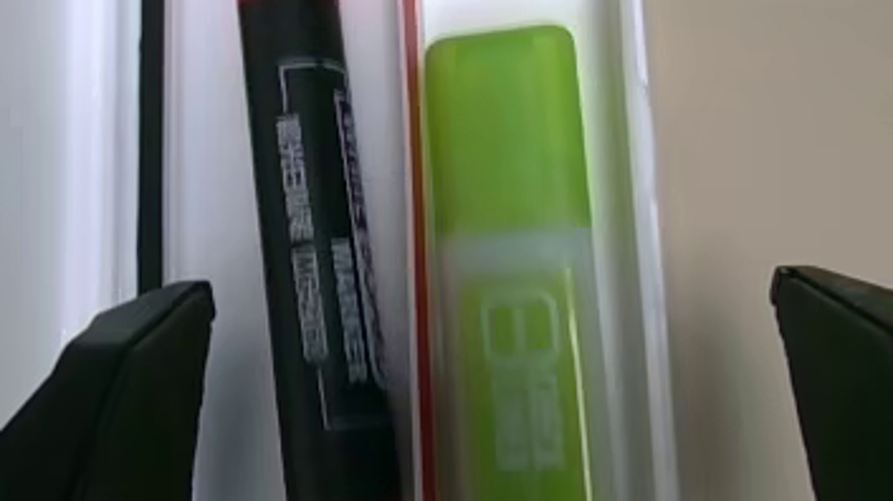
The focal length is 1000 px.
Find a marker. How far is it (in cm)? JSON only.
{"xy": [340, 446], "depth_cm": 15.4}
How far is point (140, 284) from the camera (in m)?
0.170
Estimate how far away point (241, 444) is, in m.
0.166
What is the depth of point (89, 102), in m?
0.170
